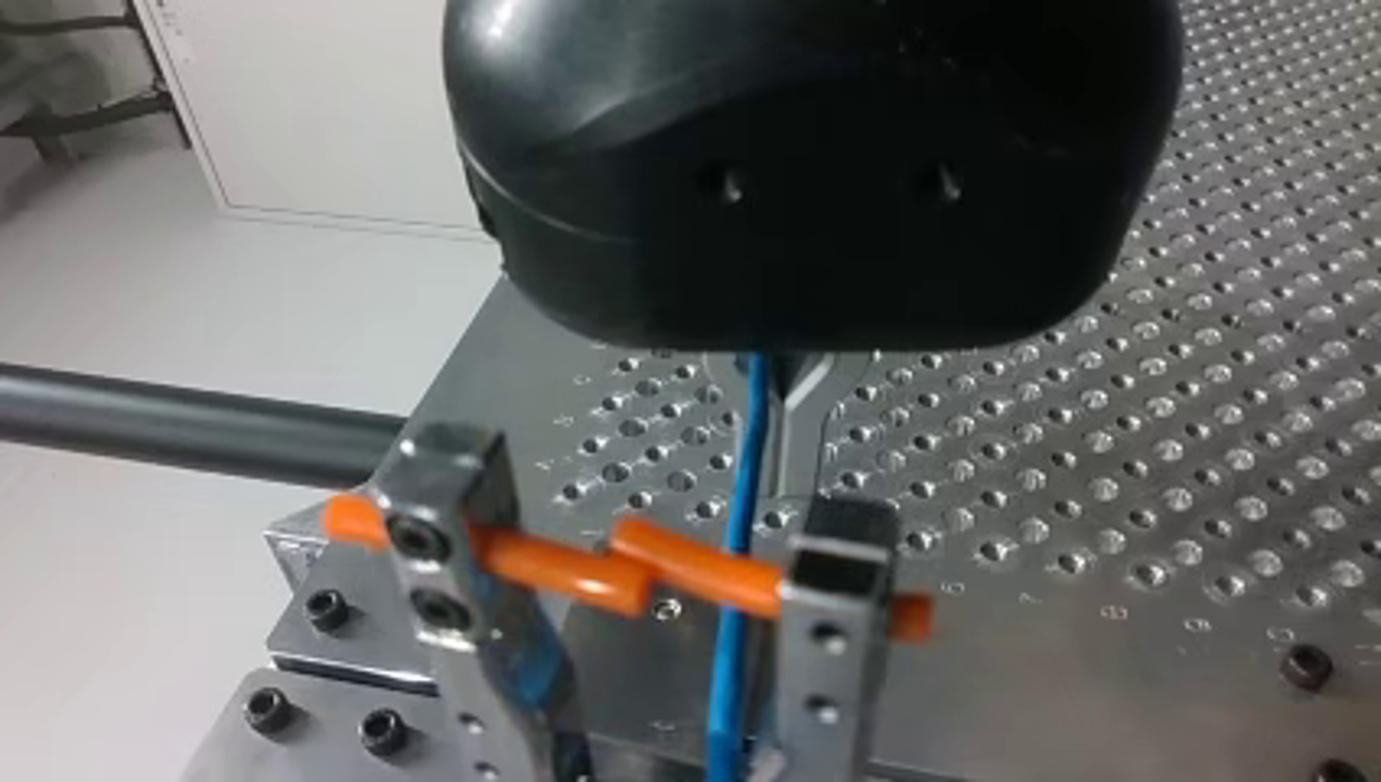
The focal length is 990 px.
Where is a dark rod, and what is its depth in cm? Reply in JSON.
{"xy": [200, 431], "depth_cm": 36.3}
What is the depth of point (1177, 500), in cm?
28.8
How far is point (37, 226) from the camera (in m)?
1.725
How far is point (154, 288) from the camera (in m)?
1.575
